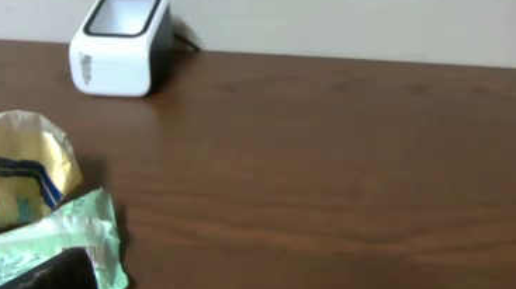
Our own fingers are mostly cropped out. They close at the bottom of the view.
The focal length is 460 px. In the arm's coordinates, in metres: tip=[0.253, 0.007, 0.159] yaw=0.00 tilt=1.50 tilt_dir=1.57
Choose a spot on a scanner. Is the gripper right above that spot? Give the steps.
Scanner: pixel (120, 44)
Where the gripper would land: below the image
Gap right in the image: about -0.206 m
Gap up in the image: about 0.386 m
Image right, in the arm's axes = (cos(yaw), sin(yaw)) = (cos(0.00), sin(0.00)) = (1.000, 0.000)
Image up, in the arm's axes = (-sin(yaw), cos(yaw)) = (0.000, 1.000)
Move = gap right * image right + gap up * image up = -0.206 * (1.000, 0.000) + 0.386 * (0.000, 1.000) = (-0.206, 0.386) m
New position = tip + move = (0.253, 0.007) + (-0.206, 0.386) = (0.047, 0.393) m
Length of the move = sqrt((-0.206)^2 + 0.386^2) = 0.438 m
Lined up (within 0.02 m)? 0.438 >= 0.02, so no
